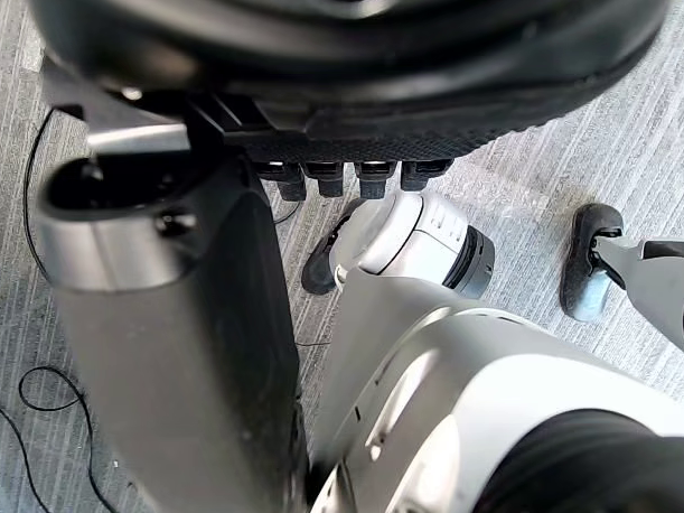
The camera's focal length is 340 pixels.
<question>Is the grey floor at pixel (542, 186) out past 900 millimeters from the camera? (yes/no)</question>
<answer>No.</answer>
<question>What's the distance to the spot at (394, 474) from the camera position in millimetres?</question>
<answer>About 83 millimeters.</answer>
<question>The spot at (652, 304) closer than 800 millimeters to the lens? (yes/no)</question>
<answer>Yes.</answer>
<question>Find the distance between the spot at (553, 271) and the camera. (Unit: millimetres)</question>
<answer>About 600 millimeters.</answer>
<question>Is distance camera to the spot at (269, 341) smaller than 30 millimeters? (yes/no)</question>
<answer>No.</answer>
